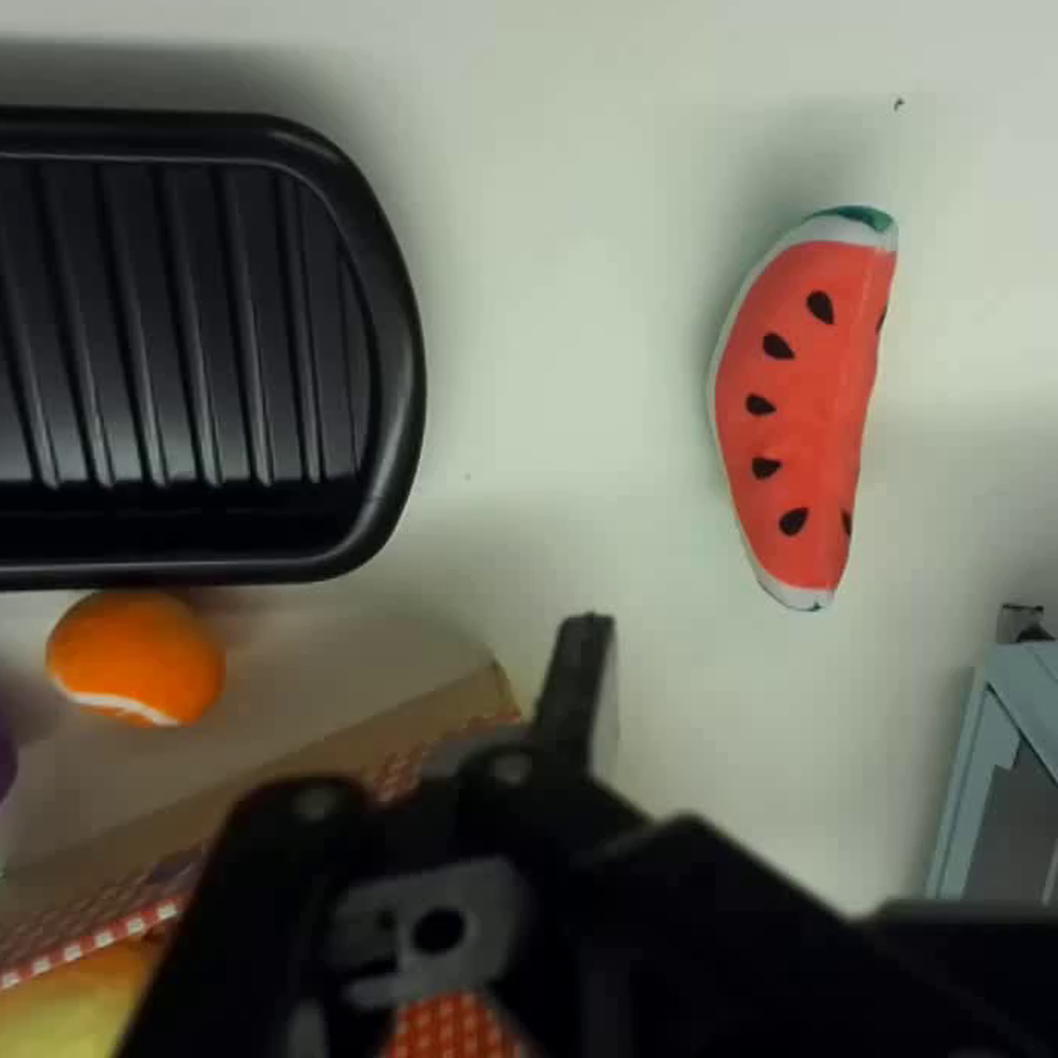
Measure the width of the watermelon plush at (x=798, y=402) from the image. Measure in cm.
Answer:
around 5.5 centimetres
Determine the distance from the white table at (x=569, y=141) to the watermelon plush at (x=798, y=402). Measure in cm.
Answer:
around 11.4 centimetres
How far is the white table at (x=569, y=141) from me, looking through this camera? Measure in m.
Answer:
around 0.368 metres
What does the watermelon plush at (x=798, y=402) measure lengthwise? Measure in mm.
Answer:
around 129 millimetres
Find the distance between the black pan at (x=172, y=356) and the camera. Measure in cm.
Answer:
around 37.3 centimetres
